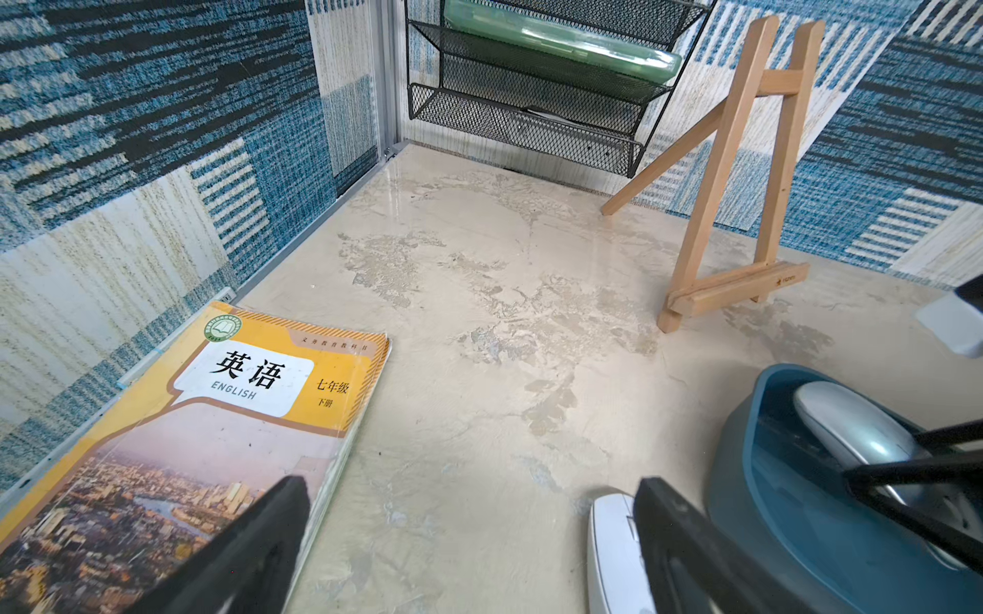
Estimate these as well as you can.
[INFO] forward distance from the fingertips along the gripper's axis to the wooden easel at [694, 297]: 9.2 in
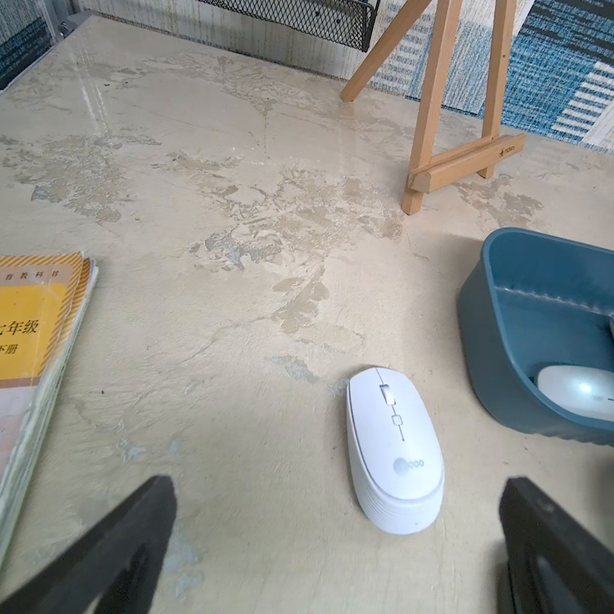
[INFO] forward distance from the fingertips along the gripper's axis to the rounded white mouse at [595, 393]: 5.9 in
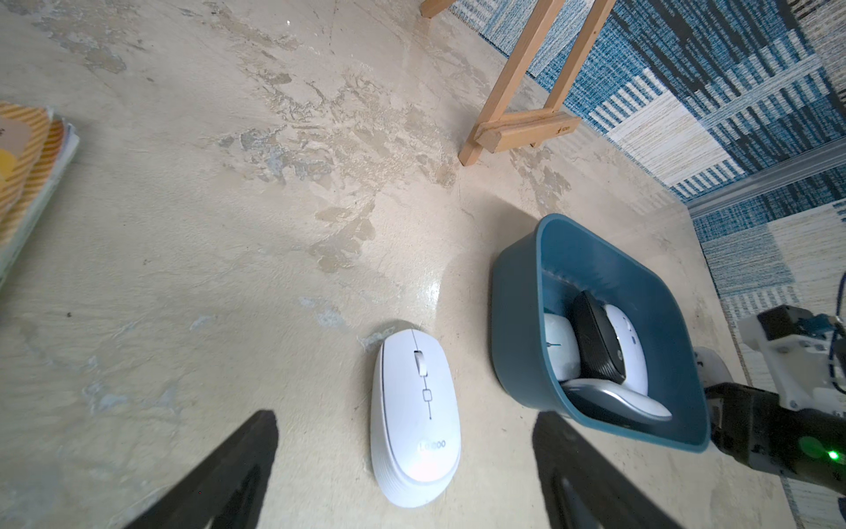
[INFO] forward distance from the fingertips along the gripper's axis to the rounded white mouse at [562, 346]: 5.9 in
